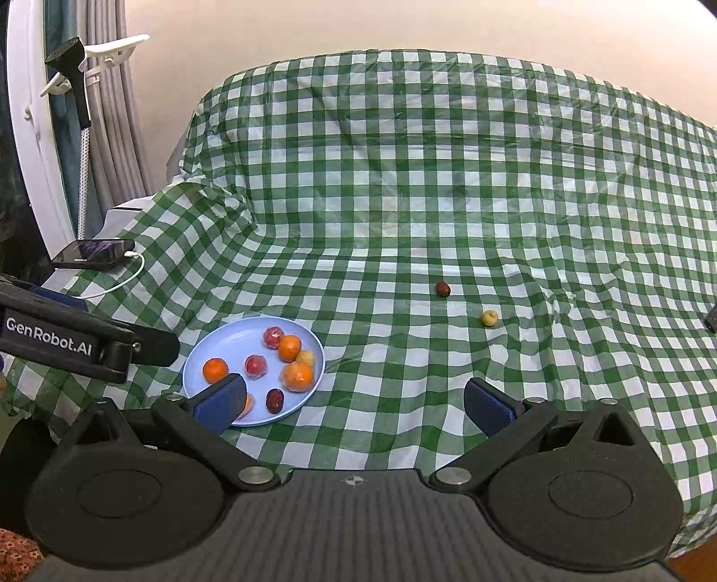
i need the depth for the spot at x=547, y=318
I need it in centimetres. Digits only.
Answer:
49.3
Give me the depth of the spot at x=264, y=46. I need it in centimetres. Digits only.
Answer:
72.8
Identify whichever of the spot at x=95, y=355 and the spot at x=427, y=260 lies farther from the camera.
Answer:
spot at x=427, y=260
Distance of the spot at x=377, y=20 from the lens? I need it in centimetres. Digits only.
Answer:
65.6
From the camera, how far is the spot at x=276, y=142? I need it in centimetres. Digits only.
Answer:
69.2
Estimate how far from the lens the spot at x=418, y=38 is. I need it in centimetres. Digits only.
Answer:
66.9
